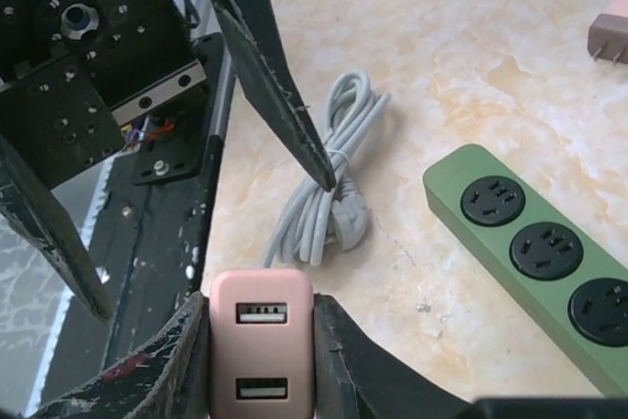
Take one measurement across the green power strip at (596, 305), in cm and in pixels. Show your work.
Physical size ≈ 5.2 cm
Edge pixels: (560, 347), (627, 270)
Size in pixels = sqrt((627 - 560)^2 + (347 - 270)^2) = 102 px
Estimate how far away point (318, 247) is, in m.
0.348
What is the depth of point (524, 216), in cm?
30.6
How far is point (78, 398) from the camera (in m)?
0.078
